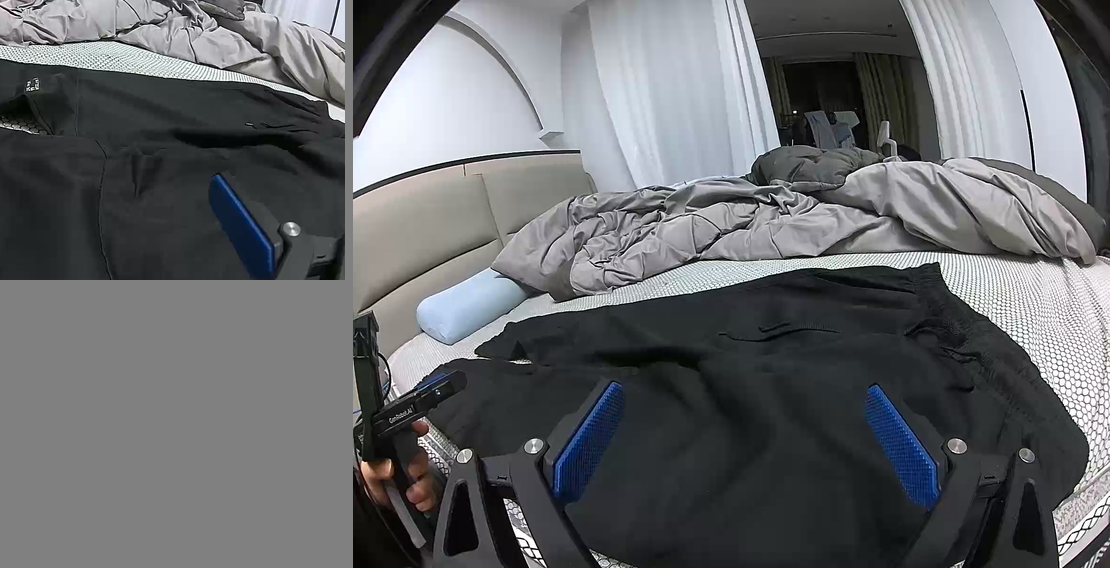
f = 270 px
depth at the rumpled grey quilted duvet at column 88, row 10	731 mm
closer to camera (pixel column 147, row 36 vs pixel column 282, row 139)	Pixel column 282, row 139
closer: pixel column 218, row 193 or pixel column 67, row 43	Pixel column 218, row 193
closer one (pixel column 60, row 44, pixel column 246, row 245)	Pixel column 246, row 245
range to pixel column 33, row 5	671 mm
